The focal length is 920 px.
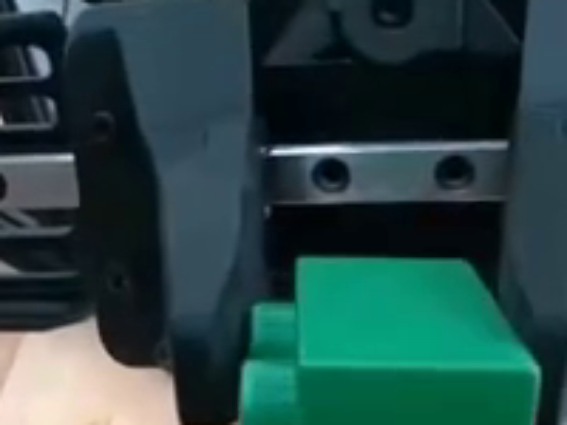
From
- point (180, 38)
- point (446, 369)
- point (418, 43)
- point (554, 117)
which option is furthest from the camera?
point (418, 43)

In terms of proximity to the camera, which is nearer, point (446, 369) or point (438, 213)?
point (446, 369)

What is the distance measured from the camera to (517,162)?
110mm

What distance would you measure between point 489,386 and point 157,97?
0.252ft

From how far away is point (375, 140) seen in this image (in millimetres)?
162

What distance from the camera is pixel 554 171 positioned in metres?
0.11

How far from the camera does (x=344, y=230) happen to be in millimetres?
164

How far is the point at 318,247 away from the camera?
6.54 inches

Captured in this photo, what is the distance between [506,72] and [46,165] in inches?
3.16

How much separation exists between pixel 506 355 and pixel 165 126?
0.226 feet

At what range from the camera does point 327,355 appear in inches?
2.86

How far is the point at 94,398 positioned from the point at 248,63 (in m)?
0.37

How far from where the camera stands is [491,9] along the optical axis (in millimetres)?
160

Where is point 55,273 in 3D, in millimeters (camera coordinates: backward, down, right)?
(-179, 12, -44)

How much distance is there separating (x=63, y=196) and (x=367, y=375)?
0.10 metres

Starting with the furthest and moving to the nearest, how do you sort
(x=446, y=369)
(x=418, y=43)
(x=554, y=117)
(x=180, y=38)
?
(x=418, y=43) → (x=180, y=38) → (x=554, y=117) → (x=446, y=369)

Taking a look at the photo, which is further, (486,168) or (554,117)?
(486,168)

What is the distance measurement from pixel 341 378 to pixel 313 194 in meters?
0.09

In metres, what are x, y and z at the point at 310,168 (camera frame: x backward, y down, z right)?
(-0.157, -0.007, 0.004)

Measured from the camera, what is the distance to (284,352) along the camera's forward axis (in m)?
0.09

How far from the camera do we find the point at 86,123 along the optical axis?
0.481ft

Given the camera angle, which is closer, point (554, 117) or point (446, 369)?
point (446, 369)

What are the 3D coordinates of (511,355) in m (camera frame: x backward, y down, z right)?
(-0.074, 0.012, 0.018)
